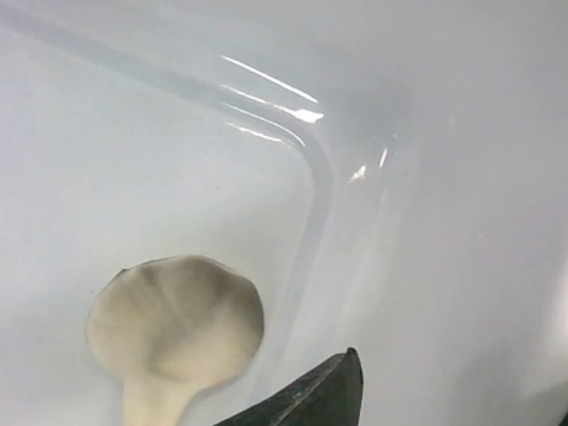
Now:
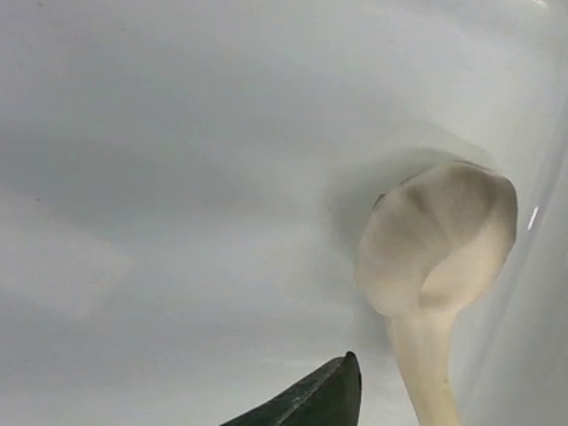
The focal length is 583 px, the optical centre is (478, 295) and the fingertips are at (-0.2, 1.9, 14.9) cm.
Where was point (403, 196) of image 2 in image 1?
[138, 272]
